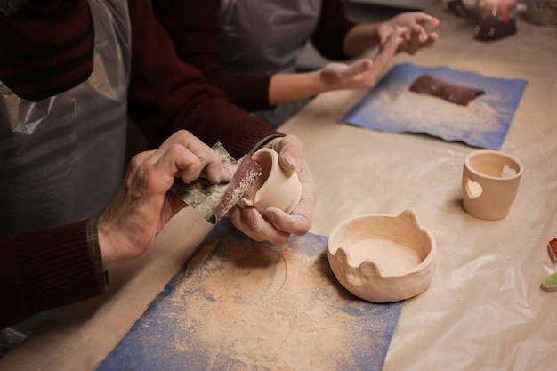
Is the camera more than 0.6 m away from the beige ceramic cup at pixel (490, 183)? Yes or no?

Yes.

Is the camera more than 0.7 m away from the spot at pixel (456, 215)? Yes or no?

Yes.

Is the camera more than 2.1 m away from the blue work mat at pixel (440, 111)? Yes or no?

No.

Is the camera more than 0.6 m away from the clay bowl with cat ears? Yes or no?

Yes.

Is the camera more than 0.5 m away from the spot at pixel (440, 273)? Yes or no?

Yes.

Is the camera more than 0.6 m away from the spot at pixel (471, 100)? Yes or no?

Yes.

Work out how far the spot at pixel (409, 219) is from the camera's viewpoint. Give it in m. Reply in plain English.

Estimated at 1.021 m.

Estimate the real-world distance between the clay bowl with cat ears at pixel (383, 256) and the blue work mat at pixel (440, 111). Give it in m. Reply in plain English.

Looks like 0.428 m.

